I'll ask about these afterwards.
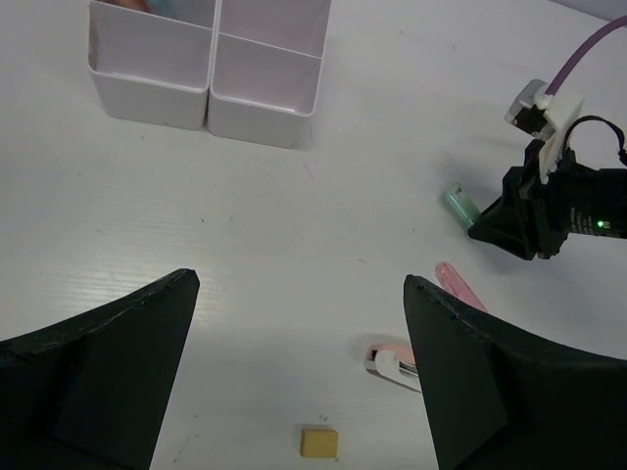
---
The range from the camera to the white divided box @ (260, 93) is 38.9 centimeters.
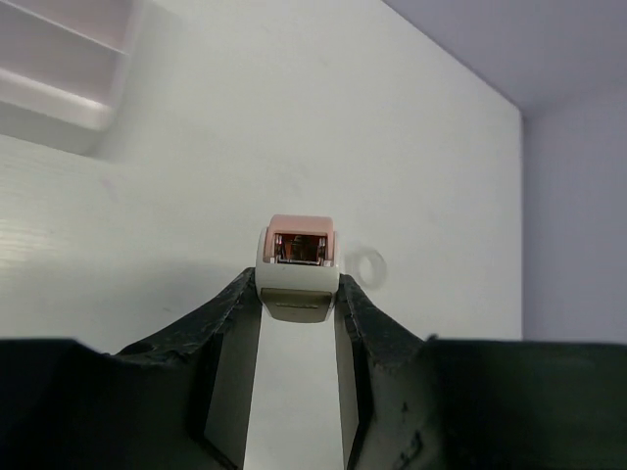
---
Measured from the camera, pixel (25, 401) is 3.5 centimeters away.
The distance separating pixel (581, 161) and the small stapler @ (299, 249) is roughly 80.8 centimeters.
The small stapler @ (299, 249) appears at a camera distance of 13.7 centimeters.
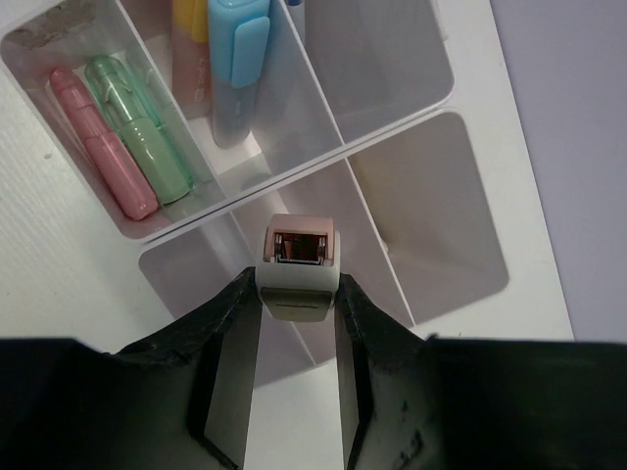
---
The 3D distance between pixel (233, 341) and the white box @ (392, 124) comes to 11.5 centimeters.
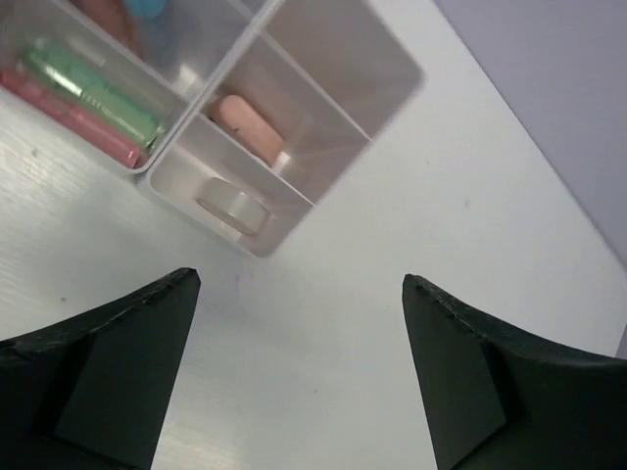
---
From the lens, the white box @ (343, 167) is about 25.0 centimeters away.
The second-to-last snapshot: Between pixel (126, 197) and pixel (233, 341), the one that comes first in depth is pixel (233, 341).
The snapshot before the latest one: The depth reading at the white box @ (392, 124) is 15.8 centimeters.
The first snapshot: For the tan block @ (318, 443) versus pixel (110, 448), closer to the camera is pixel (110, 448).
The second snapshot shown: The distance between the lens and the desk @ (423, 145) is 57.9 centimeters.
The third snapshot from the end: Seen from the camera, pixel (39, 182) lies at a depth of 28.5 centimeters.
